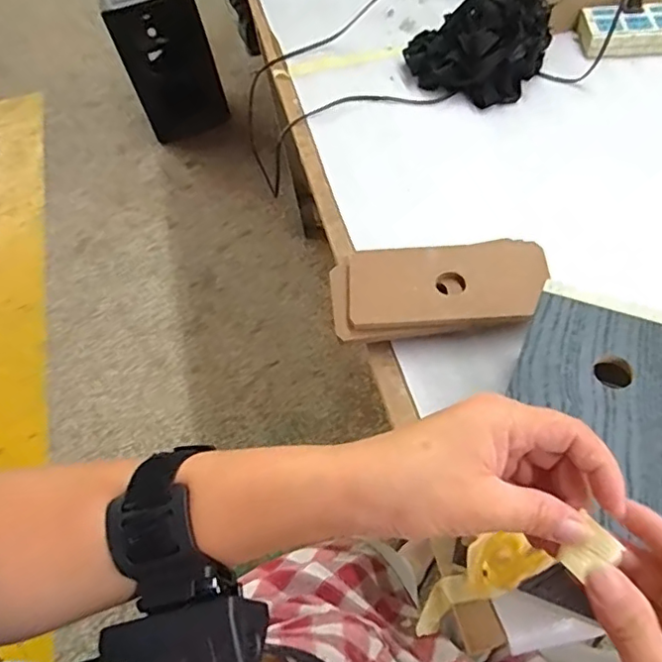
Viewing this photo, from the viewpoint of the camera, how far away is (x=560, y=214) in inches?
27.33

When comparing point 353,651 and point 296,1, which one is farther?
point 296,1

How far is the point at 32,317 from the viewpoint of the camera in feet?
5.356

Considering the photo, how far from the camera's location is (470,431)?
246 mm

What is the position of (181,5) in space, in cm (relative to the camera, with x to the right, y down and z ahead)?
(-43.5, -96.8, 184.6)

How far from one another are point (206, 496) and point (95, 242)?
163.3cm

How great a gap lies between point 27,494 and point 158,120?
6.431 feet

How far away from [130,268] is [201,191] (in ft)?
1.108

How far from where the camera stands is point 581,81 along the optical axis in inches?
29.81

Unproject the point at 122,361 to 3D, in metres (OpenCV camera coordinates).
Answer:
(-0.507, 0.079, 1.489)

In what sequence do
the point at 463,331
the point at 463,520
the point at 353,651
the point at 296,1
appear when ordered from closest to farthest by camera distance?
the point at 463,520, the point at 353,651, the point at 463,331, the point at 296,1

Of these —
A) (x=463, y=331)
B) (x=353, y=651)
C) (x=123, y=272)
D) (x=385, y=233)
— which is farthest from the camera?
(x=123, y=272)

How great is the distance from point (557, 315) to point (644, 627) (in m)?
0.256

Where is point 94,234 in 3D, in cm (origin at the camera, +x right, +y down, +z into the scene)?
(-66.6, -27.1, 175.6)

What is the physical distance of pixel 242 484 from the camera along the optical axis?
256 mm

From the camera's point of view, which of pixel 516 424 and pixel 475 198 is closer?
pixel 516 424

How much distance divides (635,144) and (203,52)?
5.245 ft

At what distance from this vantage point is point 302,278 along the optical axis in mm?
1570

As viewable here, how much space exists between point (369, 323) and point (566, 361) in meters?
0.193

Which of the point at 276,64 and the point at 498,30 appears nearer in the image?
the point at 498,30

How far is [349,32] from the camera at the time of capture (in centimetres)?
84.4

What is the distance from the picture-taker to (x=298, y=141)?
0.770 metres

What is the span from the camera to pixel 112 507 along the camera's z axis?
0.260 m
